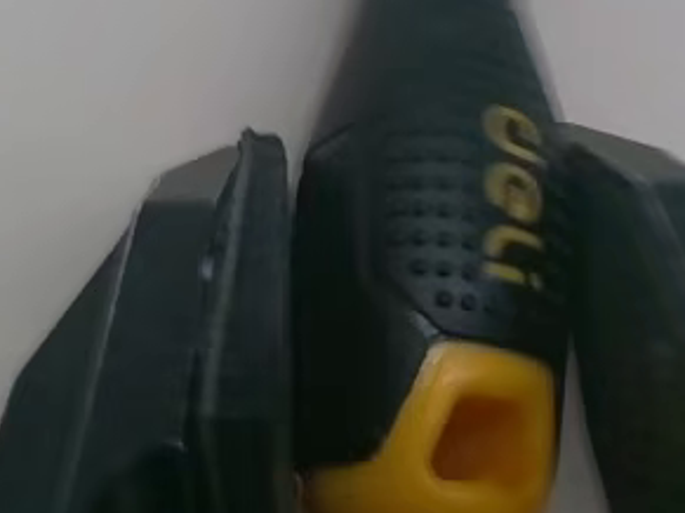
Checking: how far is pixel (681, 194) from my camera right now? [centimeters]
7.1 cm

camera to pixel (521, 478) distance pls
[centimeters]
7.6 cm

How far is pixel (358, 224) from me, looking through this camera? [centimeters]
7.9 cm

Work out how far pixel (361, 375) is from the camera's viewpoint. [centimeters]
7.5 cm

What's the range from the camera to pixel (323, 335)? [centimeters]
7.8 cm

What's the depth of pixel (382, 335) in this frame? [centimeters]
7.5 cm

